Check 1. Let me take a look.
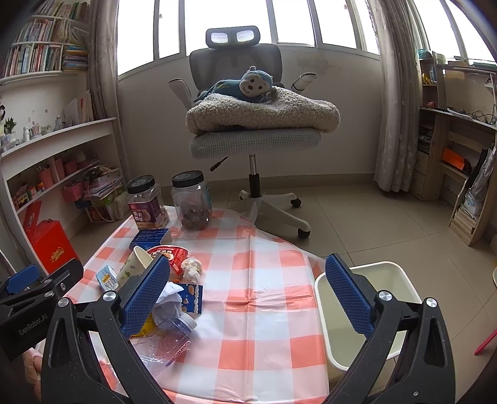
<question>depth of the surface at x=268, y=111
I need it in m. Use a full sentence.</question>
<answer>The surface at x=268, y=111 is at a depth of 0.561 m.</answer>
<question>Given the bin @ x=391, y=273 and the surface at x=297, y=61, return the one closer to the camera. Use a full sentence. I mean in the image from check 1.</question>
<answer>In the comparison between the bin @ x=391, y=273 and the surface at x=297, y=61, the closer to the camera is the bin @ x=391, y=273.</answer>
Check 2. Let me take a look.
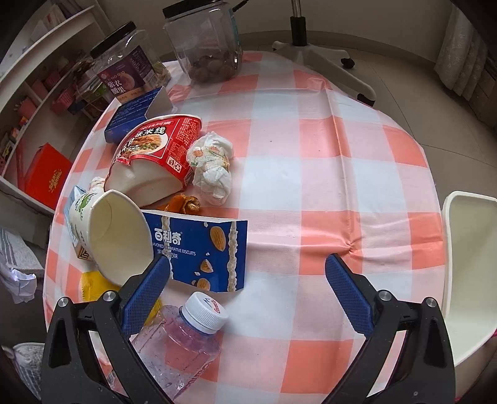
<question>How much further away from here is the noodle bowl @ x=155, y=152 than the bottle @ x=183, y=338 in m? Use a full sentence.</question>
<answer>In this image, the noodle bowl @ x=155, y=152 is behind the bottle @ x=183, y=338 by roughly 0.058 m.</answer>
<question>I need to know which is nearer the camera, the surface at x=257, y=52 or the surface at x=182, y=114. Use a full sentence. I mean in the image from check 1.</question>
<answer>Of the surface at x=257, y=52 and the surface at x=182, y=114, the lower depth value goes to the surface at x=257, y=52.</answer>
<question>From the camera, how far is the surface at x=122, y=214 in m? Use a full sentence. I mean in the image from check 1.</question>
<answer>Looking through the camera, the surface at x=122, y=214 is about 1.218 m away.</answer>
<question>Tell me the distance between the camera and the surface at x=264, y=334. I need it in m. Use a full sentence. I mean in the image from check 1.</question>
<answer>Measured from the camera, the surface at x=264, y=334 is 0.261 m away.</answer>
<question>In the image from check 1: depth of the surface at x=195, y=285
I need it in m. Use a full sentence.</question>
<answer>Along the camera's viewing axis, the surface at x=195, y=285 is 0.327 m out.</answer>
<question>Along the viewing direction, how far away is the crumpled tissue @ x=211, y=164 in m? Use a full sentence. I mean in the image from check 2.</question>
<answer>In camera coordinates, the crumpled tissue @ x=211, y=164 has a depth of 0.158 m.</answer>
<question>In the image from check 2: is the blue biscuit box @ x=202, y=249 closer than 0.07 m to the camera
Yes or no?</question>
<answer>no</answer>
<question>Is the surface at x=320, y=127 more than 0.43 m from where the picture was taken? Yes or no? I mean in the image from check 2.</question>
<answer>no</answer>
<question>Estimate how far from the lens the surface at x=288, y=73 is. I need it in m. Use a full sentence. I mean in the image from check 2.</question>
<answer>In camera coordinates, the surface at x=288, y=73 has a depth of 0.241 m.</answer>
